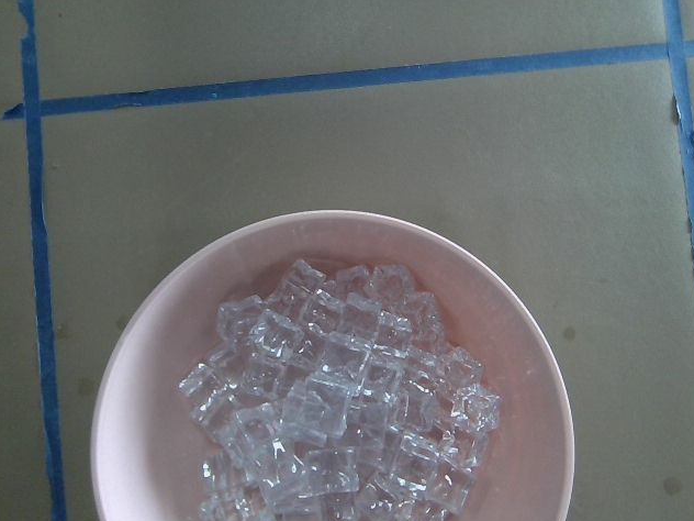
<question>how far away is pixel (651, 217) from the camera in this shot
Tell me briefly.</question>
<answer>The camera sees pixel (651, 217) at a depth of 31.7 cm.</answer>
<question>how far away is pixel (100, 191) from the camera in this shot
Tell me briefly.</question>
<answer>The camera sees pixel (100, 191) at a depth of 31.7 cm.</answer>
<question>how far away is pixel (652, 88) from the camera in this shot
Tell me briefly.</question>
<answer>The camera sees pixel (652, 88) at a depth of 31.9 cm.</answer>
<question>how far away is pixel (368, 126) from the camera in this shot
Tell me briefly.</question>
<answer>The camera sees pixel (368, 126) at a depth of 31.8 cm.</answer>
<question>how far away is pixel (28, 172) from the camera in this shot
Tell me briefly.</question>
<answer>The camera sees pixel (28, 172) at a depth of 31.7 cm.</answer>
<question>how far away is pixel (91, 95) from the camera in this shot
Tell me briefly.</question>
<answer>The camera sees pixel (91, 95) at a depth of 31.9 cm.</answer>
